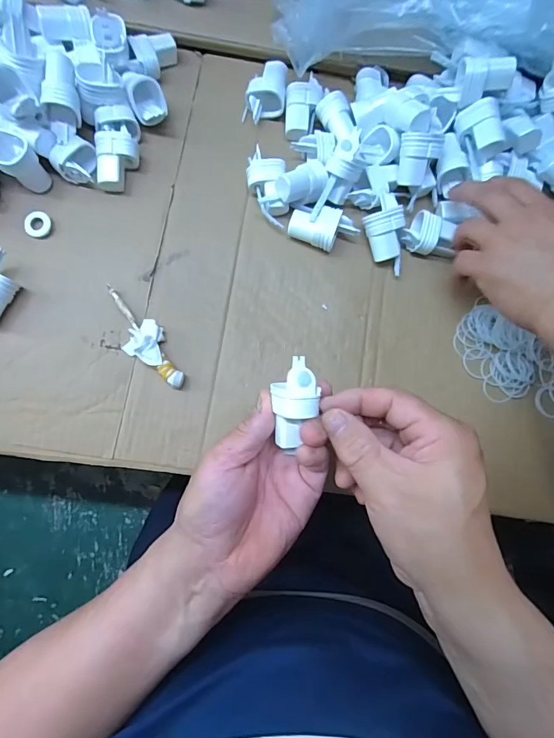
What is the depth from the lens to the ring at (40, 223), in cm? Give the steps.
Opposite edges: (23, 225), (53, 225)
True size across the line of sight ≈ 2.6 cm
Size in pixels = 53 - 23 = 30 px
Focal length ≈ 410 px
Depth = focal length · true size / size in pixels = 410 · 2.6 / 30 = 35.5 cm
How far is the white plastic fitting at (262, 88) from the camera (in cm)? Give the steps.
Opposite edges: (269, 61), (262, 120)
True size across the line of sight ≈ 5.8 cm
Size in pixels = √((269 - 262)² + (120 - 61)²) = 59 px
Depth = focal length · true size / size in pixels = 410 · 5.8 / 59 = 40.3 cm
